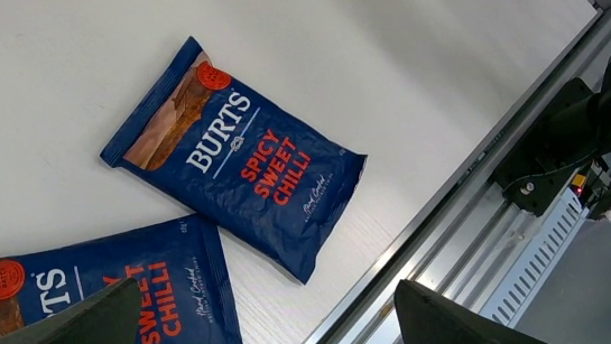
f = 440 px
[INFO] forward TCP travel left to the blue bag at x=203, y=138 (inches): 8.3
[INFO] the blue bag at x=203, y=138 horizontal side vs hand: left
